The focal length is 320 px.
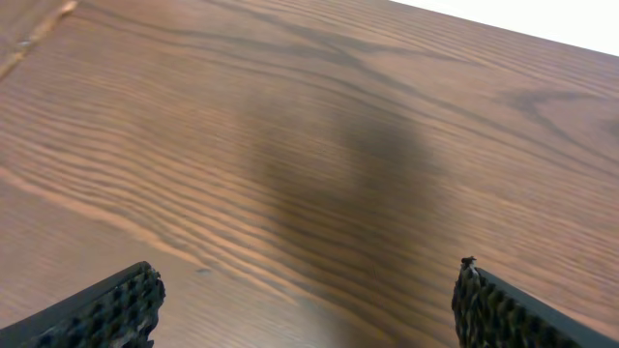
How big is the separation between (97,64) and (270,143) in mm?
224

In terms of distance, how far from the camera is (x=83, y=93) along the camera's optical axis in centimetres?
32.9

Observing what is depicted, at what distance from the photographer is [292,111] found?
31.5cm

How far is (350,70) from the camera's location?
13.23 inches

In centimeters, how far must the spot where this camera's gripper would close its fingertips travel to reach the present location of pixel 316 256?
16.3

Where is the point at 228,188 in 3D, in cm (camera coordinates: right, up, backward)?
(-7.4, -1.3, -28.1)

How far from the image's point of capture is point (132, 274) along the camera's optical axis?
0.085m

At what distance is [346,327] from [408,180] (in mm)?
134

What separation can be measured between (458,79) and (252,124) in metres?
0.219

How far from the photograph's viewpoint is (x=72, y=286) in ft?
0.815

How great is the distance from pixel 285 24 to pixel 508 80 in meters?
0.252

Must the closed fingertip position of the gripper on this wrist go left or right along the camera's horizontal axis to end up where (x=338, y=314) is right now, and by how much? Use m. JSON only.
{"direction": "right", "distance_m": 0.022}

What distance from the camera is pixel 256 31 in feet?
1.190

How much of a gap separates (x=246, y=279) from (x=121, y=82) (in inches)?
9.94

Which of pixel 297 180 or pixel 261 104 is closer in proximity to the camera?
pixel 297 180

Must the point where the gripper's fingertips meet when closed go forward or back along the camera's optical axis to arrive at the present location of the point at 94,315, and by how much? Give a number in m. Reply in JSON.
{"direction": "back", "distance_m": 0.026}

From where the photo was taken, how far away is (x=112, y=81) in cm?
33.5

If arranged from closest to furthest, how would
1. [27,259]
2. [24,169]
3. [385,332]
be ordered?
[385,332], [27,259], [24,169]

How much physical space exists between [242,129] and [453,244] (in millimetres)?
216

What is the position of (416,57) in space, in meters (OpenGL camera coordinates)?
(0.115, 0.128, -0.343)

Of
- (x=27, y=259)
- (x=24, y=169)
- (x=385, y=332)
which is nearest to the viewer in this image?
(x=385, y=332)

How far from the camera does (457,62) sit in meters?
0.339

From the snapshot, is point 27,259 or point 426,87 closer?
point 27,259

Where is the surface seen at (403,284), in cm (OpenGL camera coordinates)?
(7.2, -8.7, -24.5)

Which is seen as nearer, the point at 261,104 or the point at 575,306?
the point at 575,306

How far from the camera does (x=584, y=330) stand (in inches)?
2.40

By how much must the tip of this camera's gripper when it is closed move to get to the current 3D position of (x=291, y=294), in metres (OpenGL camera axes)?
(-0.015, -0.060, -0.148)
